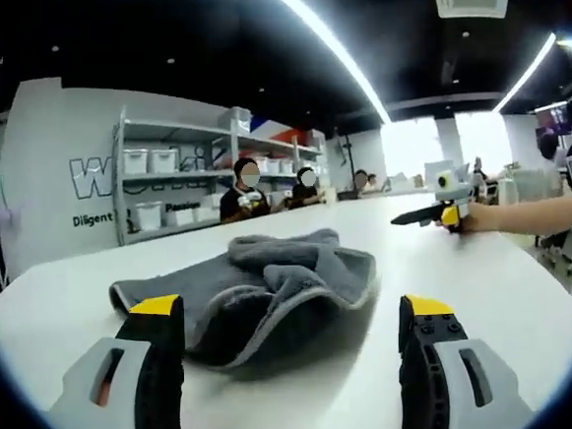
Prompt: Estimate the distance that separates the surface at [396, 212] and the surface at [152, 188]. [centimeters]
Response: 267.9 centimeters

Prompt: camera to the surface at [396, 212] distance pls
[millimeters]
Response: 830 millimeters

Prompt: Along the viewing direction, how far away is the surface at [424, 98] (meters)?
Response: 3.860 meters

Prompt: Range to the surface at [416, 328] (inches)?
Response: 2.7 inches

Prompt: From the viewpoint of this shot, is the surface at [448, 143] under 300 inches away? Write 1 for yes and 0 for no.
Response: 1

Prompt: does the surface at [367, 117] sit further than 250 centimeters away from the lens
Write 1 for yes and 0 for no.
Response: 1

